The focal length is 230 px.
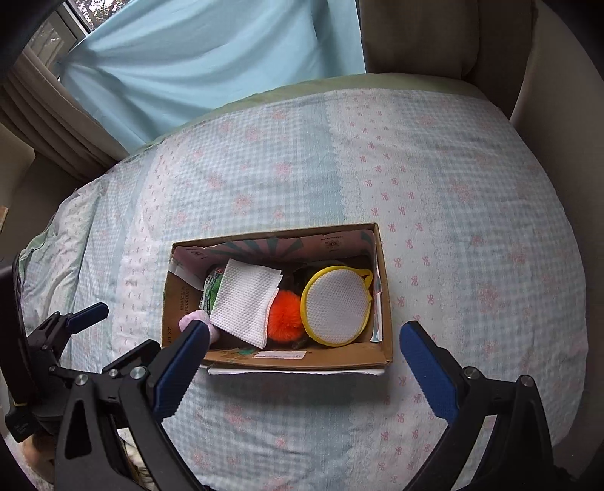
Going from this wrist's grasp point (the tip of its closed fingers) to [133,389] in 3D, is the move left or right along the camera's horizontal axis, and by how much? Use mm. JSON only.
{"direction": "left", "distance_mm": 62}

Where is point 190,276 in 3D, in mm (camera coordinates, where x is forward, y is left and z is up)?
(355, 188, -32)

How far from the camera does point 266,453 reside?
27.2cm

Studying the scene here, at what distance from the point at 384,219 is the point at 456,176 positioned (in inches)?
7.01

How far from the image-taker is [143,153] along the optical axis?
65.5 centimetres

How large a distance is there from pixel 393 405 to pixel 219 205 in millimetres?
480

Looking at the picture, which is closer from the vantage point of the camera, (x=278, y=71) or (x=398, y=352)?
(x=398, y=352)

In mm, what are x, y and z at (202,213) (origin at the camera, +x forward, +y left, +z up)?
(463, 215, 96)

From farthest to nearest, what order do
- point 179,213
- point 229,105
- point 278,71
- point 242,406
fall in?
point 278,71 > point 229,105 > point 179,213 > point 242,406

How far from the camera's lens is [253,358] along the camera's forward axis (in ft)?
0.860

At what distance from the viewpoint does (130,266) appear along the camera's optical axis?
0.483m

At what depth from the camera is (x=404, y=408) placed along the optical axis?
0.254 metres

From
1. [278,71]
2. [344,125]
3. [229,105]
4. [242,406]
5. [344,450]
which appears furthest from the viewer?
[278,71]

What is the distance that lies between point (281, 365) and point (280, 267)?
0.557ft

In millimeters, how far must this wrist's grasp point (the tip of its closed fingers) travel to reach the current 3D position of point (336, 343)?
177

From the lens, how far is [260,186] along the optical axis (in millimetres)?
441

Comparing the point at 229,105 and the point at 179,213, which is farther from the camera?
the point at 229,105

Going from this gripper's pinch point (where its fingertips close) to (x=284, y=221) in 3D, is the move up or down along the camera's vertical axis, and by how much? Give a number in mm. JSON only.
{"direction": "up", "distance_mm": 100}

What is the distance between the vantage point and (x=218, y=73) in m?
0.646

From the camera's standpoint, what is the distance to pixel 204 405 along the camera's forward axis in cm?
32.4

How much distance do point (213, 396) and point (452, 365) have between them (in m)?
0.388

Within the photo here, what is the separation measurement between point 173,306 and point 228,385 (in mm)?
159

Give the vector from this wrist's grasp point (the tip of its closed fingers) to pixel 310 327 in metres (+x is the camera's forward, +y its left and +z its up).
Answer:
(0.148, -0.009, -0.050)

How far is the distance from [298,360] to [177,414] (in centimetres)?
31.6

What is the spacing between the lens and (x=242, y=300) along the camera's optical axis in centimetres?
31.4

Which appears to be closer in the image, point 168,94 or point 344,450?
point 344,450

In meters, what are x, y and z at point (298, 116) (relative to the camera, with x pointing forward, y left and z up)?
(0.484, 0.011, 0.338)
